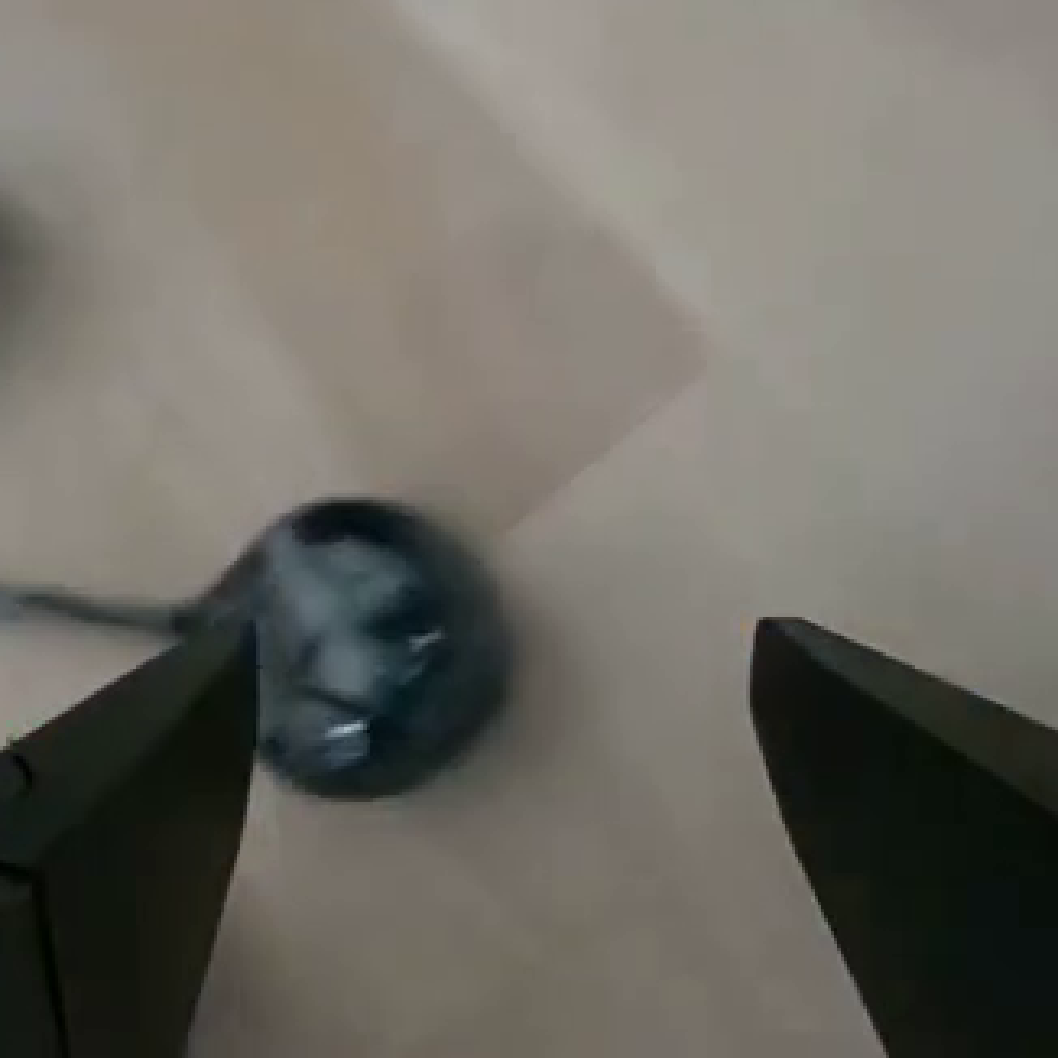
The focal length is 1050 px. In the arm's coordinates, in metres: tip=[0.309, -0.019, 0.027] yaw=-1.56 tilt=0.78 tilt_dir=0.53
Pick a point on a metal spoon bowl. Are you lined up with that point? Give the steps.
Metal spoon bowl: at (371, 644)
Where the gripper would land if it went straight down: (580, 683)
Error right in the picture ≈ -0.020 m
Error up in the picture ≈ 0.004 m
Picture right, in the arm's axes = (cos(yaw), sin(yaw)) = (cos(-1.56), sin(-1.56)) = (0.011, -1.000)
Picture up, in the arm's axes = (-sin(yaw), cos(yaw)) = (1.000, 0.011)
Move = error right · picture right + error up · picture up = -0.020 · (0.011, -1.000) + 0.004 · (1.000, 0.011) = (0.004, 0.020) m
Target = tip + move = (0.309, -0.019) + (0.004, 0.020) = (0.313, 0.001) m
Length of the move = √(0.004² + 0.020²) = 0.02040 m
Lined up (within 0.02 m)? 0.02040 ≥ 0.02, so no
